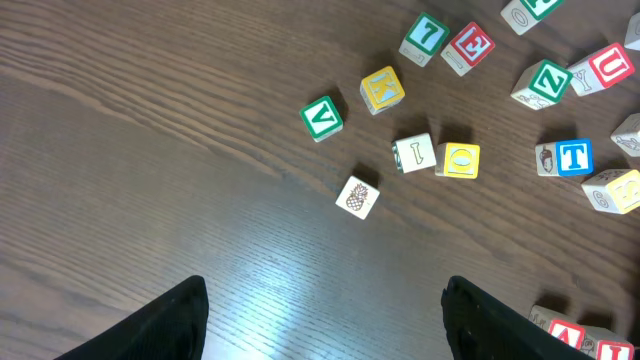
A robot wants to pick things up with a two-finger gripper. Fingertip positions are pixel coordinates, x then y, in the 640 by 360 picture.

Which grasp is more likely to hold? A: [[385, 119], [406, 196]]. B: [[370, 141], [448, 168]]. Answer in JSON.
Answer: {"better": "A", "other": "blocked"}

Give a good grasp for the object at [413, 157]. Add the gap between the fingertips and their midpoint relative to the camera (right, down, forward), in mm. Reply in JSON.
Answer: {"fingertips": [[402, 122], [419, 185]], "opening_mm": 62, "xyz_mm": [85, -25, 311]}

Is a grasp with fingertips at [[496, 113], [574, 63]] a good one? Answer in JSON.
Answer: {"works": false, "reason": "blocked"}

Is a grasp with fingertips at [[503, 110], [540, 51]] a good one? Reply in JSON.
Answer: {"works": true}

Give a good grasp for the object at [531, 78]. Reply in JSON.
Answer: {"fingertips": [[532, 133], [537, 43]]}

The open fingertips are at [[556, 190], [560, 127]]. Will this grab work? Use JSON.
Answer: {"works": true}

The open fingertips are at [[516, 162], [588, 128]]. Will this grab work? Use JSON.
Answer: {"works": true}

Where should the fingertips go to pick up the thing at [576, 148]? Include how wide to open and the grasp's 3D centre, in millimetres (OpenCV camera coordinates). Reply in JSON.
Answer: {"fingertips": [[551, 132], [556, 185]], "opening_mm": 50, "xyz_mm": [218, -20, 303]}

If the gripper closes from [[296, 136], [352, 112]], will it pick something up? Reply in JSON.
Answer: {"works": true}

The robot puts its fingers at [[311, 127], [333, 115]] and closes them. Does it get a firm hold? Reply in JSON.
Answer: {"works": false, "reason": "too_narrow"}

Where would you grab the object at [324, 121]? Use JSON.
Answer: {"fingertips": [[298, 134], [346, 109]]}

